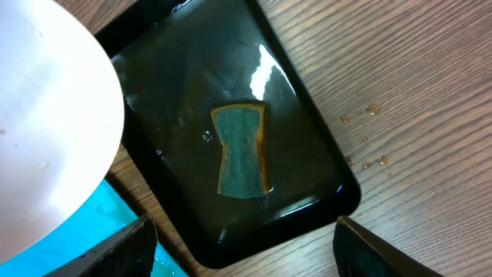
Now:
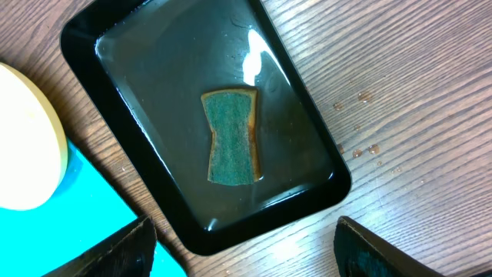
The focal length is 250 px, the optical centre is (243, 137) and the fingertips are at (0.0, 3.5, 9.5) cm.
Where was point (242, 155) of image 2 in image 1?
[251, 168]
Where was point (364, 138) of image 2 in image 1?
[372, 150]
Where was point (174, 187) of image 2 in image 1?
[185, 200]
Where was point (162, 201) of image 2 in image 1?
[172, 214]
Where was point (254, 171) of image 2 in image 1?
[264, 184]
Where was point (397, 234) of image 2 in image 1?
[409, 246]
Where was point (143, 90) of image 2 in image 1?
[155, 106]
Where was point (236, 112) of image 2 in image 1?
[245, 127]
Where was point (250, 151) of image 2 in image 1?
[260, 164]
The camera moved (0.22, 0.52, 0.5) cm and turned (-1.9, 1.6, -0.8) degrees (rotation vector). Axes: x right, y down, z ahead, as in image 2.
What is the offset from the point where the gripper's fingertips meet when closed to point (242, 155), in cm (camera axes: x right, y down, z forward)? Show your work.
In image 1: (251, 168)
Lens distortion: small
With the camera's turn undone = (251, 168) rotated by (1.9, -1.6, 0.8) degrees = (244, 160)
Parallax in y = 160 − 155 = 5 px, too small to triangulate
Estimated depth ≈ 25.0 cm
Right of the camera = (x − centre x) × depth / focal length = (242 − 243) × 25.0 / 250 = -0.1 cm
Down from the camera = (y − centre y) × depth / focal length = (155 − 137) × 25.0 / 250 = 1.8 cm
Offset = (right, down, depth) − fingertips = (-0.1, 1.8, 25.0) − (0.0, 3.5, 9.5) = (-0.1, -1.7, 15.5) cm
Between the fingers? no
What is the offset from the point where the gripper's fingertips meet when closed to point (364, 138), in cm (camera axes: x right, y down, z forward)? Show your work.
In image 1: (372, 150)
Lens distortion: small
With the camera's turn undone = (372, 150) rotated by (1.9, -1.6, 0.8) degrees = (363, 143)
Parallax in y = 143 − 138 = 5 px, too small to triangulate
Estimated depth ≈ 25.2 cm
Right of the camera = (x − centre x) × depth / focal length = (364 − 243) × 25.2 / 250 = 12.2 cm
Down from the camera = (y − centre y) × depth / focal length = (138 − 137) × 25.2 / 250 = 0.1 cm
Offset = (right, down, depth) − fingertips = (12.2, 0.1, 25.2) − (0.0, 3.5, 9.5) = (12.2, -3.4, 15.7) cm
Between the fingers? no
